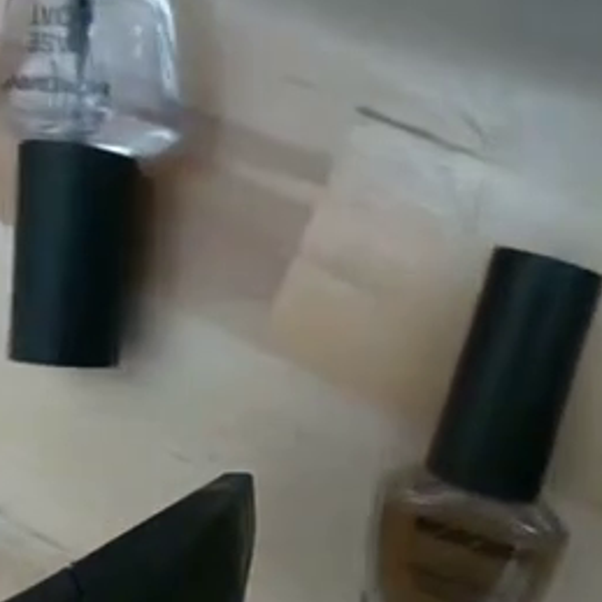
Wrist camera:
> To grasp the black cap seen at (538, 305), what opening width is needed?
0.6 inches.
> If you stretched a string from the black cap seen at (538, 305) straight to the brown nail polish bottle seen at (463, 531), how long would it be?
1.2 inches.
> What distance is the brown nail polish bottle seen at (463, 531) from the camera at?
3.9 inches.
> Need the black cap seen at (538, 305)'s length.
1.2 inches.
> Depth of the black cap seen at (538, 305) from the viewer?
3.8 inches.
